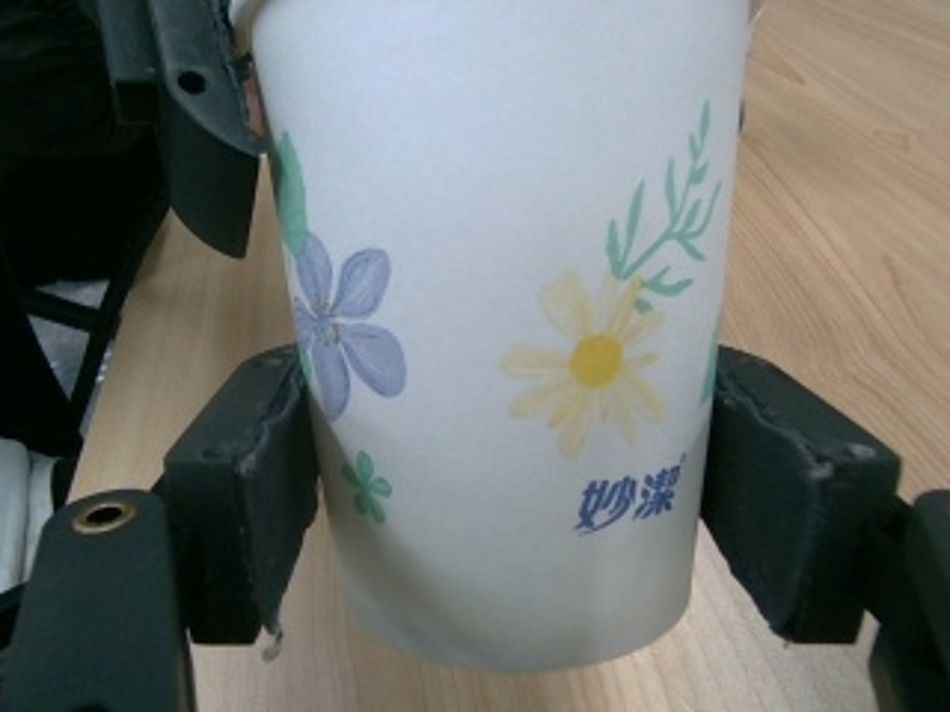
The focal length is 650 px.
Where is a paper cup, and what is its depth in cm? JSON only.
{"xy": [503, 134], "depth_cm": 6.1}
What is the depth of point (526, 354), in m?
0.07
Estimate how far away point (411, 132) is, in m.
0.06
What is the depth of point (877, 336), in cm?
24.0
